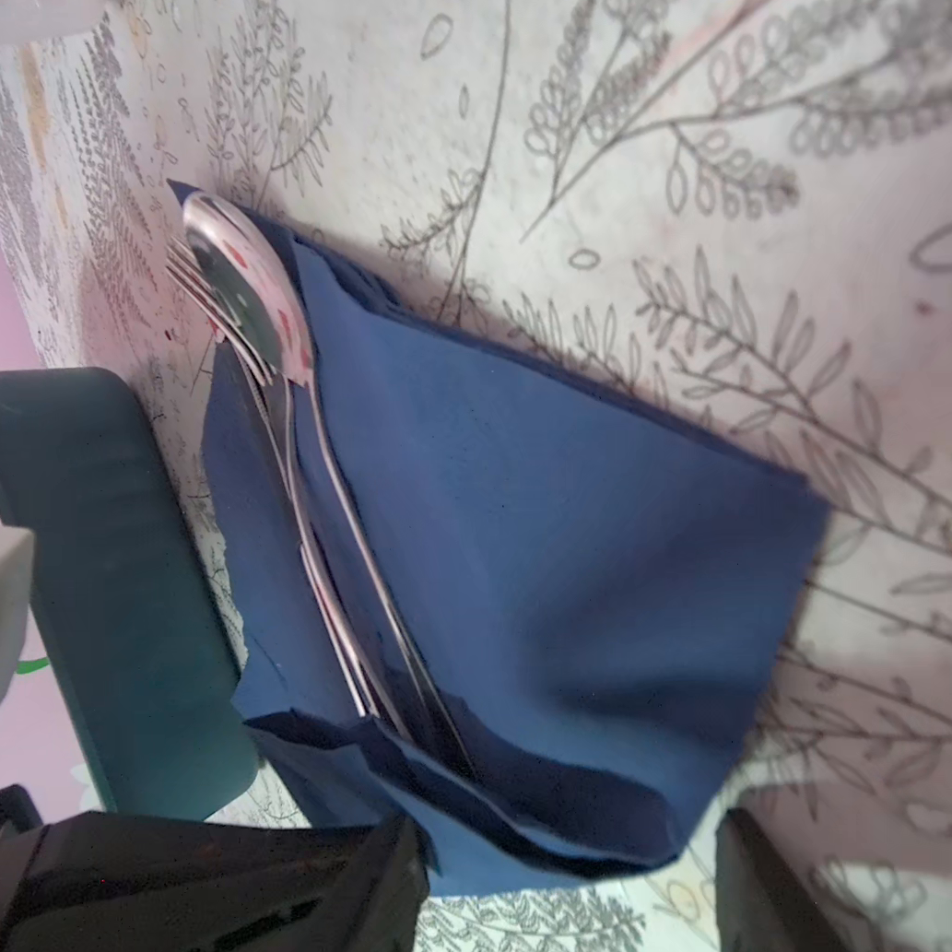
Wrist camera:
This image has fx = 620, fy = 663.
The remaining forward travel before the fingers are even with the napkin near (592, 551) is 2 centimetres.
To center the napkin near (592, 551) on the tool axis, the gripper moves 1 centimetre right and 4 centimetres up.
